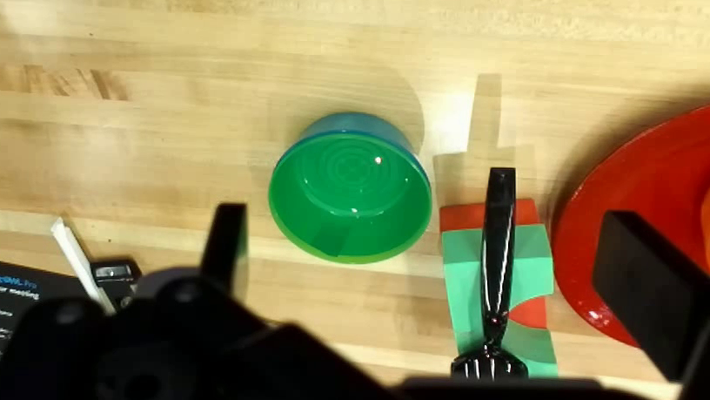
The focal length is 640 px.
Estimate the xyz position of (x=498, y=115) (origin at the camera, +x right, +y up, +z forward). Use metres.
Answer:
(0.105, 0.063, 0.475)

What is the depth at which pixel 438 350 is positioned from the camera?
646mm

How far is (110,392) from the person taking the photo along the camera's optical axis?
109mm

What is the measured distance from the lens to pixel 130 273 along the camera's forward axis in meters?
0.602

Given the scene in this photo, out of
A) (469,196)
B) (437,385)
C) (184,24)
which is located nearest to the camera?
(437,385)

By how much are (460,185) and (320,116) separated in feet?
0.414

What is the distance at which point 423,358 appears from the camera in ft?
2.151

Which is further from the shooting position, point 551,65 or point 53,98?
point 53,98

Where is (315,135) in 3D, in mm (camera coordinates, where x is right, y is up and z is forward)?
(-28, 45, 442)

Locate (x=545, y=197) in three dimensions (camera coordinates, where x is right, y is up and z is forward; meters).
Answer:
(0.150, 0.003, 0.520)

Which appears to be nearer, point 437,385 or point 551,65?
point 437,385

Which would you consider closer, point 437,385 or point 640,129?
point 437,385

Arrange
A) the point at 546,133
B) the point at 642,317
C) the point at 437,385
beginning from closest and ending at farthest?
the point at 437,385 → the point at 642,317 → the point at 546,133

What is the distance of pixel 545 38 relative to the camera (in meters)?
0.435

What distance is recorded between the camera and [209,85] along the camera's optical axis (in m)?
0.476

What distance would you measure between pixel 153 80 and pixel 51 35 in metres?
0.081

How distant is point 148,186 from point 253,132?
0.376 feet

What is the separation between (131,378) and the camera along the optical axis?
0.361ft

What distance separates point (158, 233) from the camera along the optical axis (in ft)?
1.884

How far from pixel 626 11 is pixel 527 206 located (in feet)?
0.533

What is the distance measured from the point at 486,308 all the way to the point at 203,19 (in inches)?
11.45

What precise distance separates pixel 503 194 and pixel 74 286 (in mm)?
432

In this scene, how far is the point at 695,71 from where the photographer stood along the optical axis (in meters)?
0.444
